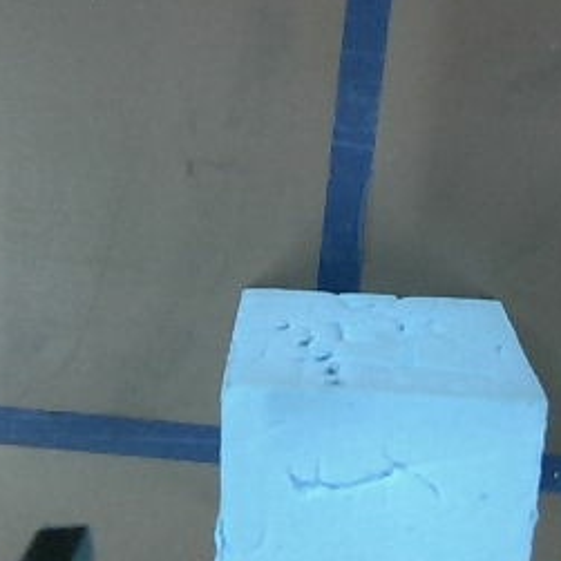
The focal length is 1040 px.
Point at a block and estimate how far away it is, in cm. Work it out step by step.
Position in the image: (383, 416)
Opposite edges: (222, 486), (534, 502)
Size in the image = √((534 − 222)² + (502 − 486)²) = 312 px
Actual size ≈ 5.7 cm
Distance = focal length × actual size ÷ size in the image = 1040 × 5.7 ÷ 312 = 19.0 cm
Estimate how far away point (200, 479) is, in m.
0.252
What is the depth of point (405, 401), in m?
0.187
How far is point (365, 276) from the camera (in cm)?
24.1
